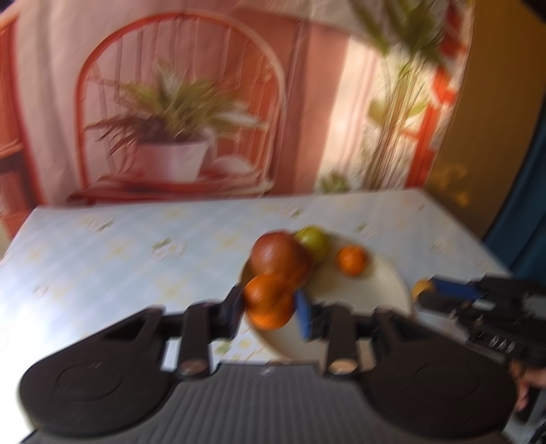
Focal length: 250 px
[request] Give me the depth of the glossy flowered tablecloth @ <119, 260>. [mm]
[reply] 291
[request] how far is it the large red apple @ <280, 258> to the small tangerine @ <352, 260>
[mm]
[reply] 101
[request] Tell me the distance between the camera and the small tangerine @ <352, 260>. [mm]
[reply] 298
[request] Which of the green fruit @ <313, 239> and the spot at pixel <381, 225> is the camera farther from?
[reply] spot at pixel <381, 225>
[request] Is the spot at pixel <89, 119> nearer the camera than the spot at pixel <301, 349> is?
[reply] No.
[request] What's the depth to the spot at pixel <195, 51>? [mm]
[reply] 337
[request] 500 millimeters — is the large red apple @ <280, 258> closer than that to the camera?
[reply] Yes.
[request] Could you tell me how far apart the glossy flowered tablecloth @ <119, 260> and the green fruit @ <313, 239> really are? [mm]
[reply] 248
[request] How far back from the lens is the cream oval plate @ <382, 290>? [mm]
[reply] 293
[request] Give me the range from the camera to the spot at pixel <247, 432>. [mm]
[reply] 39
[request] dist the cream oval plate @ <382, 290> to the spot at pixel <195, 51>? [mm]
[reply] 463
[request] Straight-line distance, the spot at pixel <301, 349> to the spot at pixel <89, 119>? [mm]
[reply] 504
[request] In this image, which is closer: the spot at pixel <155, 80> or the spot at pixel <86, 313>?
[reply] spot at pixel <86, 313>
